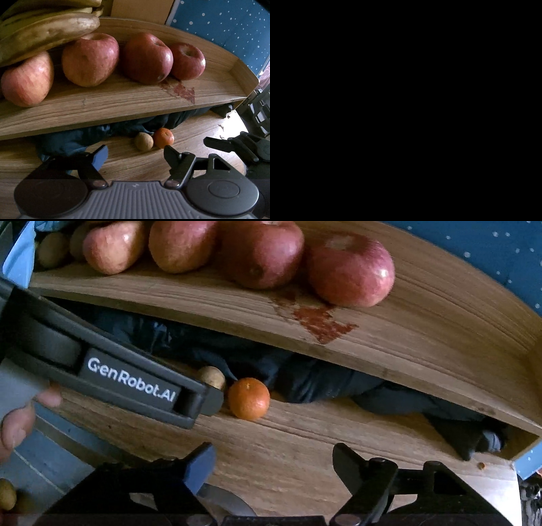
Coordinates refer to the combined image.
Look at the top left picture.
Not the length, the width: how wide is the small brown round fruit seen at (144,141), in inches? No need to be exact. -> 1 inch
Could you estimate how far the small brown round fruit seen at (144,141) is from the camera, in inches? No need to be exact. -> 7 inches
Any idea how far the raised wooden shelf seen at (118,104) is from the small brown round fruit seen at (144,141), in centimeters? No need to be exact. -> 6 centimeters
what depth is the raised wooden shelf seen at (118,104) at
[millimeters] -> 137 millimeters
